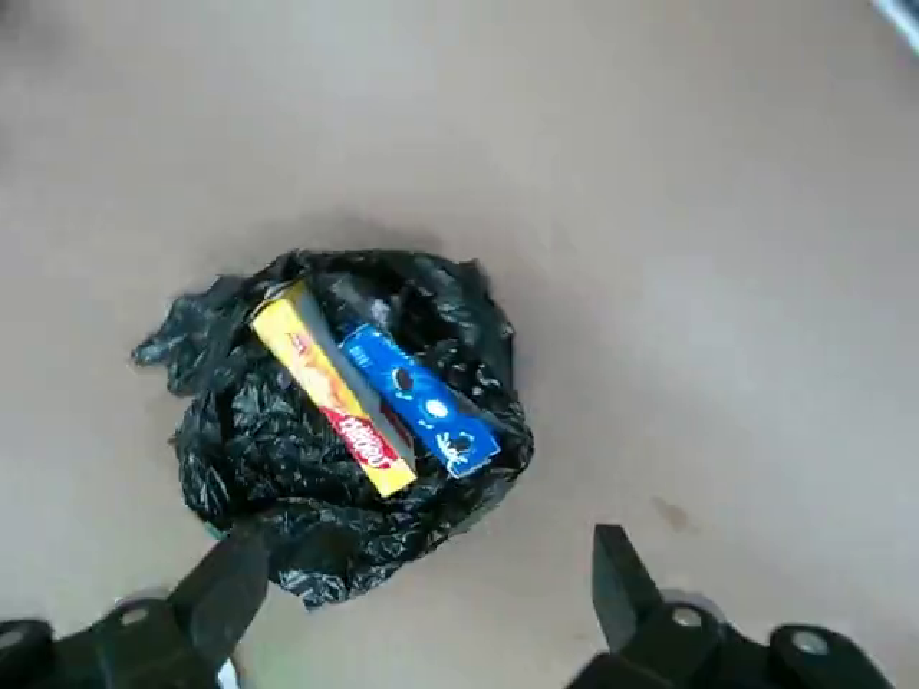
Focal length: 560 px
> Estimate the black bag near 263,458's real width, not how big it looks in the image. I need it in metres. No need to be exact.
0.34m.
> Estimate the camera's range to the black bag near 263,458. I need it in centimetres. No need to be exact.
58cm.
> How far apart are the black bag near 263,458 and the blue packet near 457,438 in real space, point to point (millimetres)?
213mm.
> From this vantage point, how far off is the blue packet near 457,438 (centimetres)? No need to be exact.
53cm.
